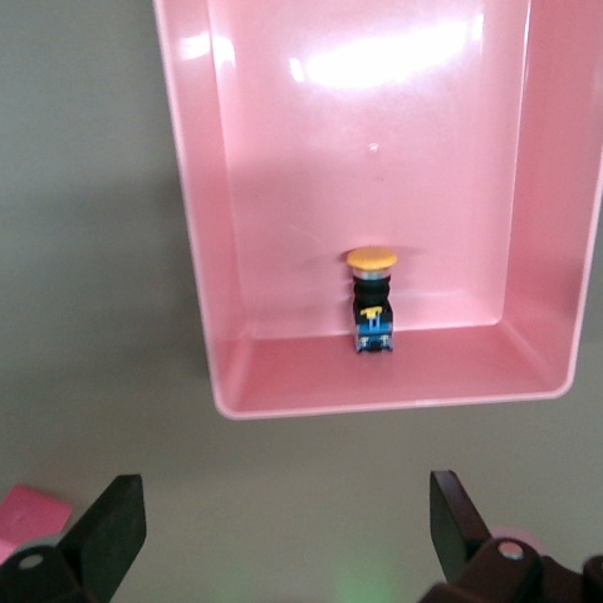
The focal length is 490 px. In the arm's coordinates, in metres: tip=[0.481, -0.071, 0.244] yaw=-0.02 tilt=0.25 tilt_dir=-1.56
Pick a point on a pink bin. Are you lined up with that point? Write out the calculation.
Pink bin: pixel (435, 131)
Spot straight below the gripper: (300, 266)
Offset right in the picture ≈ 0.101 m
Offset up in the picture ≈ 0.103 m
Picture right, in the arm's axes = (cos(yaw), sin(yaw)) = (cos(-0.02), sin(-0.02)) = (1.000, -0.020)
Picture up, in the arm's axes = (-sin(yaw), cos(yaw)) = (0.020, 1.000)
Move = offset right × picture right + offset up × picture up = 0.101 × (1.000, -0.020) + 0.103 × (0.020, 1.000) = (0.103, 0.101) m
Target = tip + move = (0.481, -0.071) + (0.103, 0.101) = (0.584, 0.030) m
Distance to move = √(0.103² + 0.101²) = 0.144 m
Lined up (within 0.02 m)? 0.144 ≥ 0.02, so no
